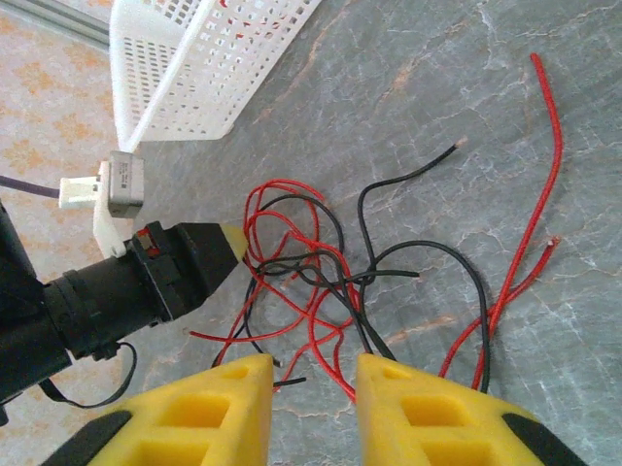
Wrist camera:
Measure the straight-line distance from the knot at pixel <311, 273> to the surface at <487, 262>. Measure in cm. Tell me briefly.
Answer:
The distance separating the knot at pixel <311, 273> and the surface at <487, 262> is roughly 14.3cm.
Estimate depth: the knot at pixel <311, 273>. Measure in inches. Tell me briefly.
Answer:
From the viewpoint of this photo, the knot at pixel <311, 273> is 12.3in away.
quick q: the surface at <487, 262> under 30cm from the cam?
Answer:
yes
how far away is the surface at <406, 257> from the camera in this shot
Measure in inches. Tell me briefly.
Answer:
Relative to the camera, the surface at <406, 257> sits at a depth of 9.8in.
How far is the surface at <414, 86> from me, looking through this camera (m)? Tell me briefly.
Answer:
The camera is separated from the surface at <414, 86> by 0.259m.
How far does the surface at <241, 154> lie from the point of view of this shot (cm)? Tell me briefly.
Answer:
The surface at <241, 154> sits 41.3cm from the camera.
